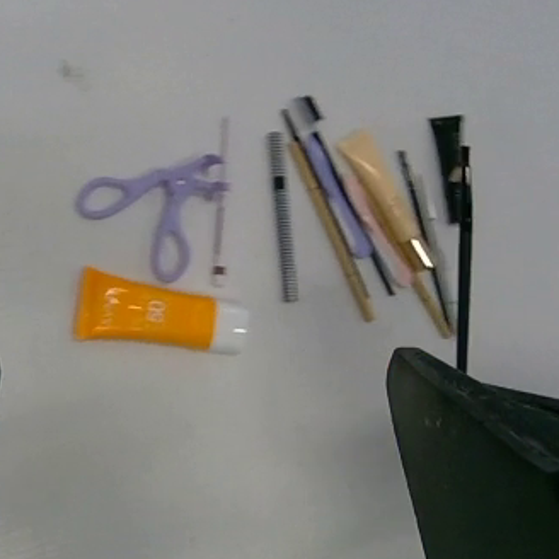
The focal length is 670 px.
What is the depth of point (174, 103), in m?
0.472
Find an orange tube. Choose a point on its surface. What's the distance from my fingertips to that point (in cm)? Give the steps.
Where the fingertips would meet: at (192, 357), depth ≈ 14.9 cm
Orange tube: at (118, 309), depth ≈ 41.6 cm
Forward = object depth - fingertip depth = 41.6 - 14.9 = 26.7 cm
Right of the fingertips ≈ -5.6 cm
Down from the fingertips ≈ 0.0 cm
Total distance = √(forward² + right² + down²) = √(26.7² + (-5.6)² + 0.0²) = 27.3 cm
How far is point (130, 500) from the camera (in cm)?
41.6
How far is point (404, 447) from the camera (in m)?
0.138
